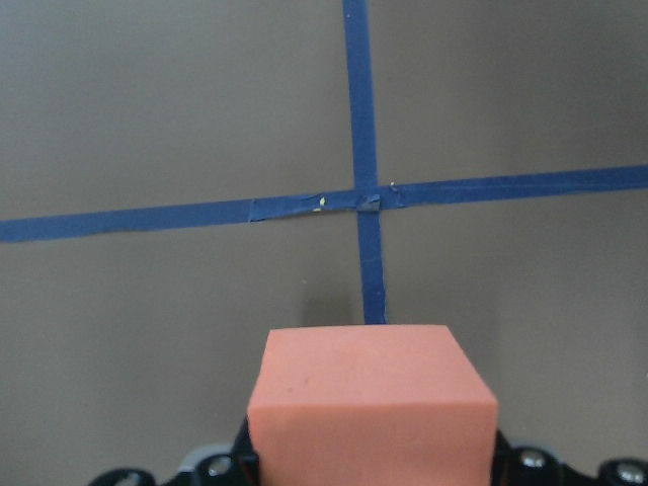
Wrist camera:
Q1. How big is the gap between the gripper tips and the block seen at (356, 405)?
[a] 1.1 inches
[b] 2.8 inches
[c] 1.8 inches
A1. c

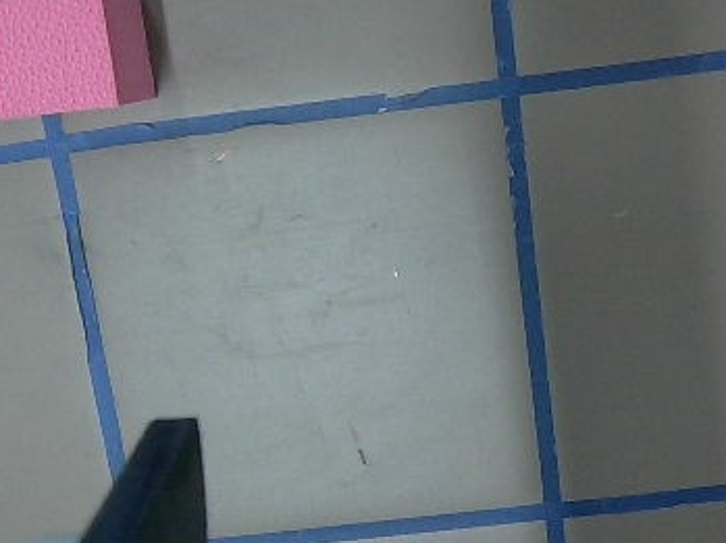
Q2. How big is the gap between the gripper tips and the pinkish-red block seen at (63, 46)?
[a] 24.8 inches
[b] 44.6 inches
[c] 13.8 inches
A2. c

